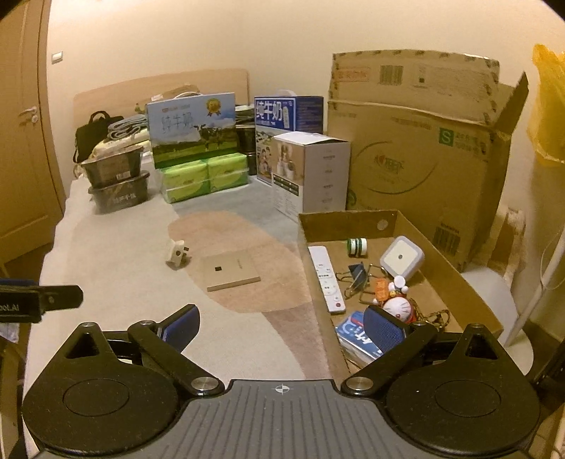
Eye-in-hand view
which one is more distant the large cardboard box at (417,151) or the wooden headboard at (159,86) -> wooden headboard
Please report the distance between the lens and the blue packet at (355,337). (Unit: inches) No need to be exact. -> 11
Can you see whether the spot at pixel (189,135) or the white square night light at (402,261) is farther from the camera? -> spot at pixel (189,135)
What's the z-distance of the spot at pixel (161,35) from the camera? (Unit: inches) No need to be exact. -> 50
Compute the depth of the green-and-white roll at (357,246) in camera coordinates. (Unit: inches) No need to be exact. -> 18
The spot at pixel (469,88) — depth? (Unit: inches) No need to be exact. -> 11
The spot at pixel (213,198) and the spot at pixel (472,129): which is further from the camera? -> spot at pixel (213,198)
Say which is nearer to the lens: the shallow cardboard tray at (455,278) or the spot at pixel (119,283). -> shallow cardboard tray at (455,278)
